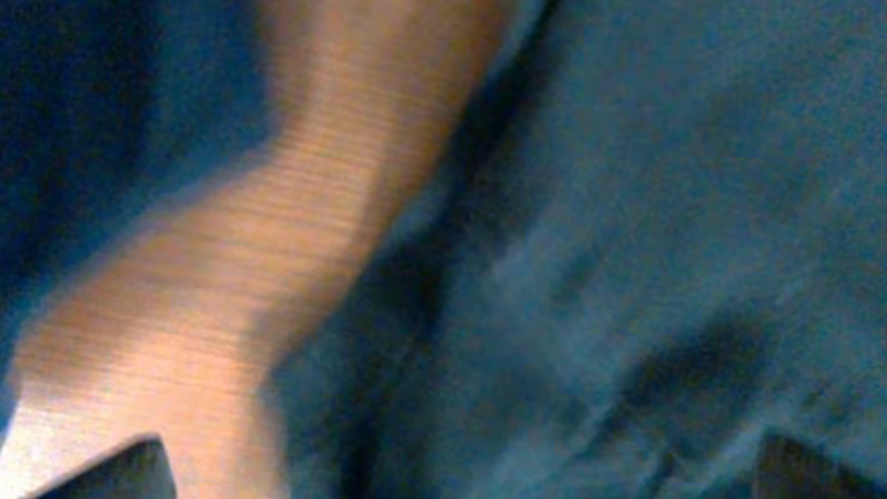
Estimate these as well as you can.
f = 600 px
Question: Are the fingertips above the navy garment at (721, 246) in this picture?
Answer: no

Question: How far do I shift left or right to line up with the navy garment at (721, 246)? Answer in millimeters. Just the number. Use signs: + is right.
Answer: +72

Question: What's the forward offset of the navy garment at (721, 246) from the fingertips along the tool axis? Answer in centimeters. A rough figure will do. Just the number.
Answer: 8

